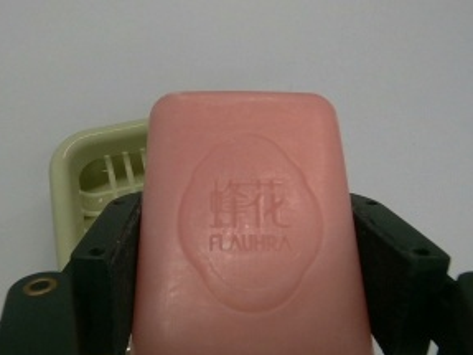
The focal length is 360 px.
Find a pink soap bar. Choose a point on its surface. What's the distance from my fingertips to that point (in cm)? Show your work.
Where the fingertips would meet: pixel (233, 222), depth ≈ 11.4 cm
Pink soap bar: pixel (252, 327), depth ≈ 7.2 cm
Forward = object depth − fingertip depth = 7.2 − 11.4 = -4.2 cm
Right of the fingertips ≈ 0.0 cm
Down from the fingertips ≈ 1.8 cm
Distance = √(forward² + right² + down²) = √((-4.2)² + 0.0² + 1.8²) = 4.6 cm
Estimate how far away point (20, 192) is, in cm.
18.4
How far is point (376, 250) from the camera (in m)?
0.078
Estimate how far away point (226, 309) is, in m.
0.073
